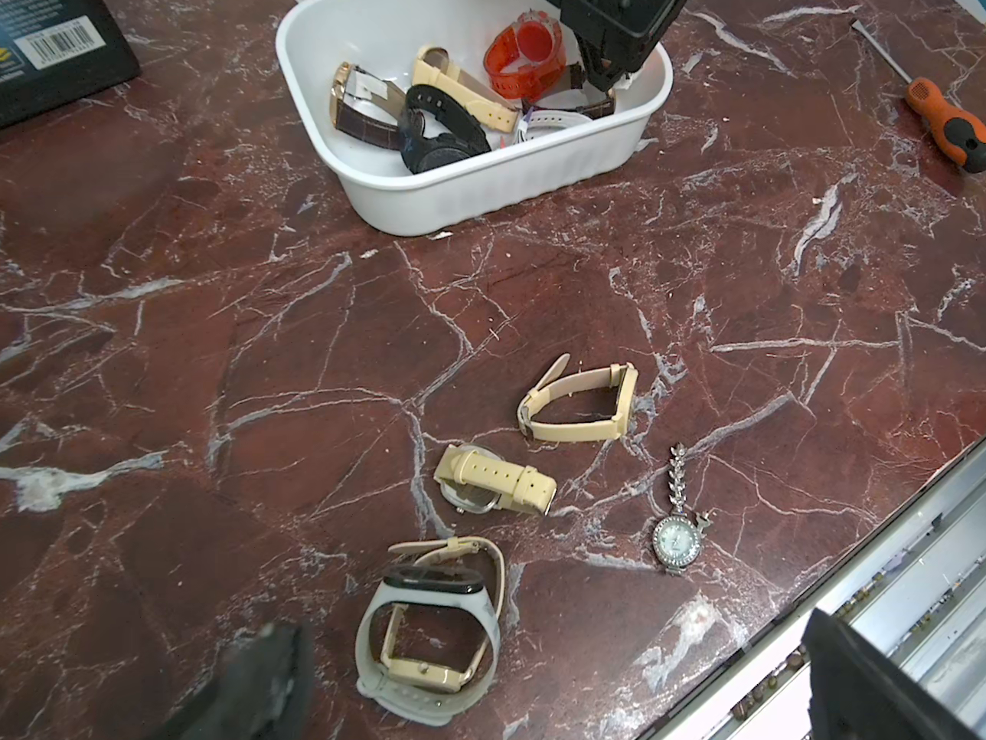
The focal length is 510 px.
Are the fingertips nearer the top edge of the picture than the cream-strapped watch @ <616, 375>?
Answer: No.
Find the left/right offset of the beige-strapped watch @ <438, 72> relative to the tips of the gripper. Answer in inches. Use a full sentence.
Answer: Measured sideways from the fingers, the position of the beige-strapped watch @ <438, 72> is 3 in to the left.
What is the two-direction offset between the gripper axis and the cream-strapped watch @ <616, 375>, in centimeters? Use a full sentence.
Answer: Aligning the claw with the cream-strapped watch @ <616, 375> in gripper coordinates takes 4 cm to the right and 7 cm down.
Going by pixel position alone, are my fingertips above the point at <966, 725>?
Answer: Yes.
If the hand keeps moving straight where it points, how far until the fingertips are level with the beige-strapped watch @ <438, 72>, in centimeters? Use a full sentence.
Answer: In the pointing direction, the distance still to close between the jaws and the beige-strapped watch @ <438, 72> is 35 cm.
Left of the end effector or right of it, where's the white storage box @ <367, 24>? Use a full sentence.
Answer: To center on the white storage box @ <367, 24>, the arm must translate left.
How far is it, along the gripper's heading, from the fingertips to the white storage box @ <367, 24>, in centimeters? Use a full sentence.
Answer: Moving straight along its axis, the tool tip reaches the level of the white storage box @ <367, 24> after 36 cm.
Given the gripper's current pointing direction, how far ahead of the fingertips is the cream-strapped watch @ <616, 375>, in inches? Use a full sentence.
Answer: In the pointing direction, the distance still to close between the jaws and the cream-strapped watch @ <616, 375> is 8 in.
